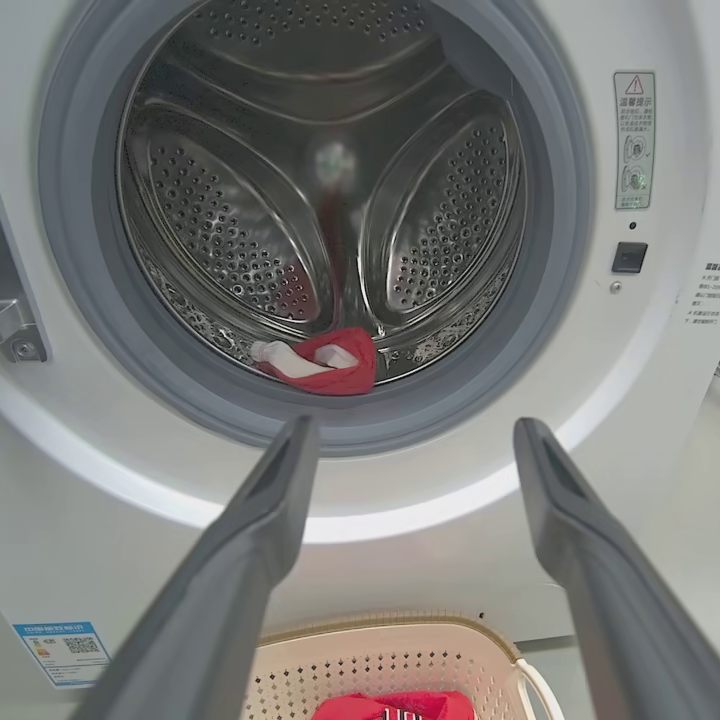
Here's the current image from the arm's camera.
How much jaw opening does the fabric @ 325,366 require? Use inches. Answer: 3.2 inches
Based on this photo, what's the distance between the fabric @ 325,366 and the basket @ 387,653? Use inches. Answer: 10.4 inches
